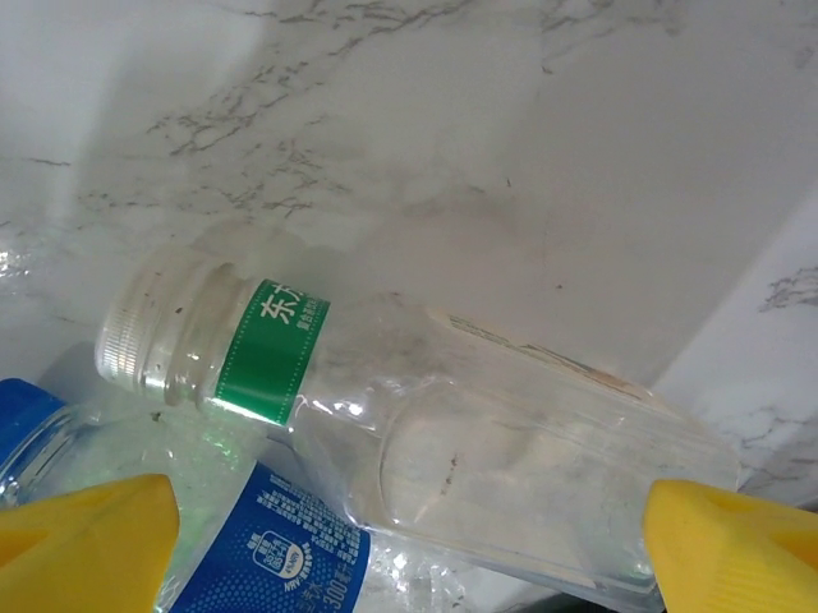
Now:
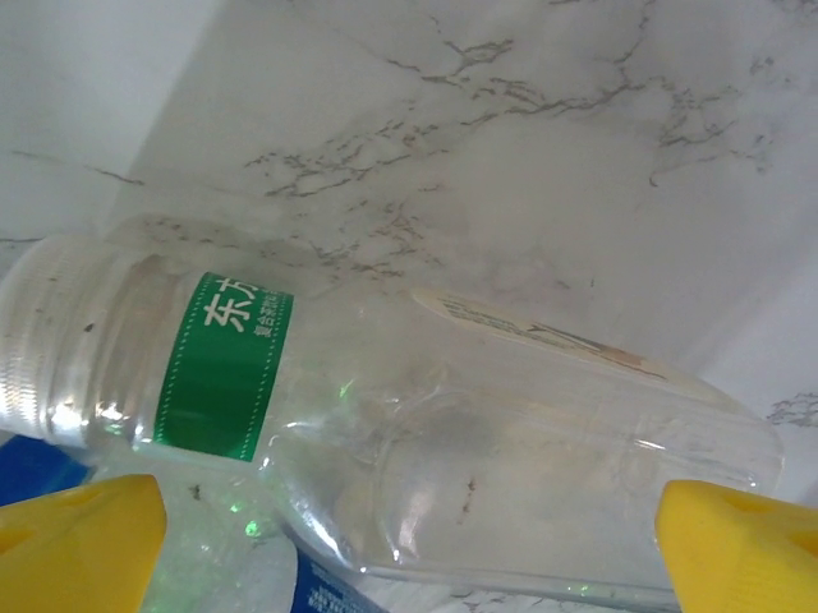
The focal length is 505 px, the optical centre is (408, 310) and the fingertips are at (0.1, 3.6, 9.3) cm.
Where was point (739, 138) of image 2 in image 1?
[635, 4]
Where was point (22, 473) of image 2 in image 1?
[7, 405]
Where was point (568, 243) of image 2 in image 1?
[470, 147]
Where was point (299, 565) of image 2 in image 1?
[254, 472]
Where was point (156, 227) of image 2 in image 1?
[88, 199]
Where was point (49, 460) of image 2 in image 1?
[31, 396]
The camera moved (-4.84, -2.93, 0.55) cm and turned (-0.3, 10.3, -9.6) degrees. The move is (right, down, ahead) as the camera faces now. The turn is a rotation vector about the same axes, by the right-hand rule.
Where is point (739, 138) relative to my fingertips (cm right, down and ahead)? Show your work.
In image 1: (635, 4)
Lens distortion: small
With the camera's turn undone = (635, 4) rotated by (0.3, -10.3, 9.6) degrees = (578, 54)
Shift in x = 578 - 739 = -161 px
Pixels from centre = 578 - 408 = 170 px
Depth = (focal length * move right - pixels from centre * move ahead) / shift = (505 * (-4.84) - 170 * 0.55) / (-161) = (-2444.2 - 93.5) / (-161) = -2537.7 / (-161) = 15.8 cm
Right of the camera = (x - centre x) * depth / focal length = (739 - 408) * 15.8 / 505 = 10.4 cm
Down from the camera = (y - centre y) * depth / focal length = (138 - 310) * 15.8 / 505 = -5.4 cm
Offset = (right, down, depth) - fingertips = (10.4, -5.4, 15.8) - (0.1, 3.6, 9.3) = (10.3, -9.0, 6.5) cm
Between the fingers? no
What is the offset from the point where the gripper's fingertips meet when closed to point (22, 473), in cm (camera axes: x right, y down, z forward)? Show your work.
In image 1: (7, 405)
Lens distortion: small
With the camera's turn undone = (7, 405) rotated by (0.3, -10.3, 9.6) degrees = (-180, 330)
Shift in x = -180 - 22 = -202 px
Pixels from centre = -180 - 408 = -588 px
Depth = (focal length * move right - pixels from centre * move ahead) / shift = (505 * (-4.84) - (-588) * 0.55) / (-202) = (-2444.2 - (-323.4)) / (-202) = -2120.8 / (-202) = 10.5 cm
Right of the camera = (x - centre x) * depth / focal length = (22 - 408) * 10.5 / 505 = -8.0 cm
Down from the camera = (y - centre y) * depth / focal length = (473 - 310) * 10.5 / 505 = 3.4 cm
Offset = (right, down, depth) - fingertips = (-8.0, 3.4, 10.5) - (0.1, 3.6, 9.3) = (-8.1, -0.2, 1.2) cm
Between the fingers? no
